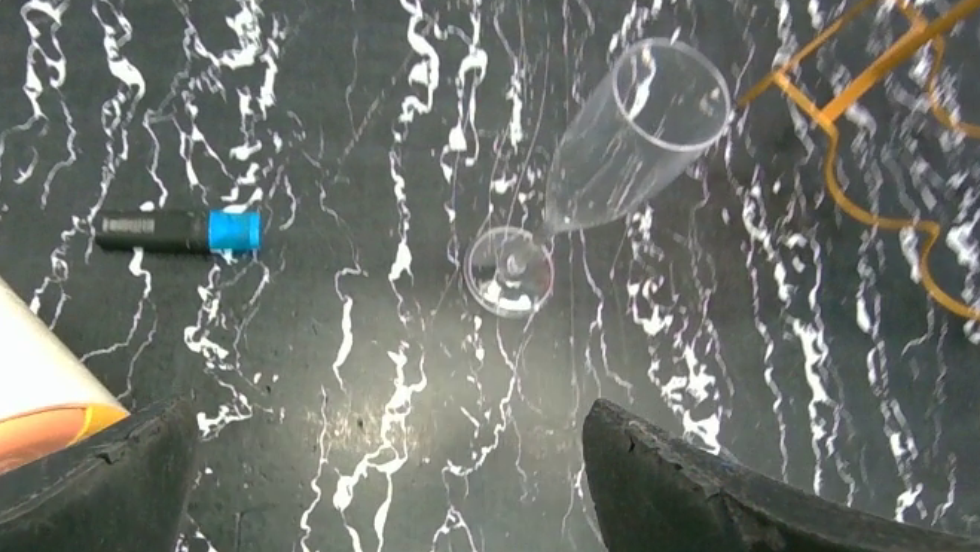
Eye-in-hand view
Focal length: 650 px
If the gripper swept sideways toward the tall flute at (620,143), which of its sides, right or left, would the gripper reach first, as seen from the camera? Left.
If you cut the photo vertically between the tall flute at (620,143) and the blue cap at (235,232), would the blue cap at (235,232) be on the left-hand piece? Yes.
With equal real widths, which would appear narrower in the image: the blue cap at (235,232) or the tall flute at (620,143)? The blue cap.
